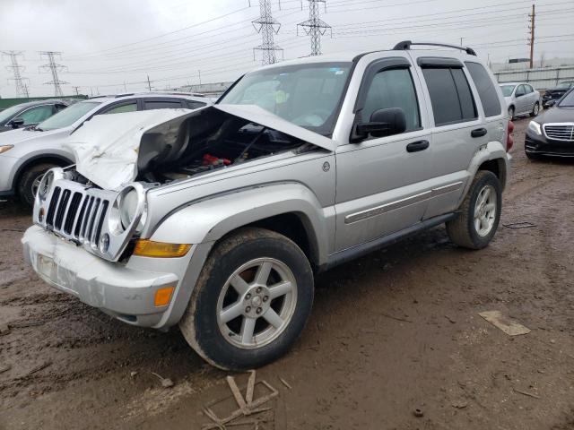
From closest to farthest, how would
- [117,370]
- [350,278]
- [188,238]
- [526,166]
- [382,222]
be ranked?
[188,238]
[117,370]
[382,222]
[350,278]
[526,166]

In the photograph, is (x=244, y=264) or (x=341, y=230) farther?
(x=341, y=230)

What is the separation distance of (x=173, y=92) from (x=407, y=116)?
6.02 m

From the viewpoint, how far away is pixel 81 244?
2.79 m

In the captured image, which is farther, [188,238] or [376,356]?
[376,356]

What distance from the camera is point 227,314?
2785mm

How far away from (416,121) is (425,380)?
6.99 ft

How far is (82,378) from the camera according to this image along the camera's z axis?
2.96 m

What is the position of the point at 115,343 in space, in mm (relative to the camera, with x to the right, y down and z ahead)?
(-1247, 935, 3369)

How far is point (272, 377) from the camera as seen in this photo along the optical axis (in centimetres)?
290

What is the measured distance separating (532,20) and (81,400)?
2515 inches

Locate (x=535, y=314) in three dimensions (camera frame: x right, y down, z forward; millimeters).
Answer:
(1948, 783, 3631)

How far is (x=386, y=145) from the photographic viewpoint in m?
3.57

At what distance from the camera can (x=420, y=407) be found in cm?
262

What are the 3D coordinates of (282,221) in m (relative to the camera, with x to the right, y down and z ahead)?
(-0.03, 0.05, 3.21)

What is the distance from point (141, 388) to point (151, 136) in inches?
64.0

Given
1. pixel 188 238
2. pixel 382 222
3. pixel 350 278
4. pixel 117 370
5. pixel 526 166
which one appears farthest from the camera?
pixel 526 166

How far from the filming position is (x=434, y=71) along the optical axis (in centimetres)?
425

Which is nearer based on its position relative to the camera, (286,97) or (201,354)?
(201,354)

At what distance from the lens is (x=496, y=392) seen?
271 cm

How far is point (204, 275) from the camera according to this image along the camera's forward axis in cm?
262

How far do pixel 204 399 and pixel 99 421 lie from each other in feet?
1.89

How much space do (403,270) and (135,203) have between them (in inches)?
113
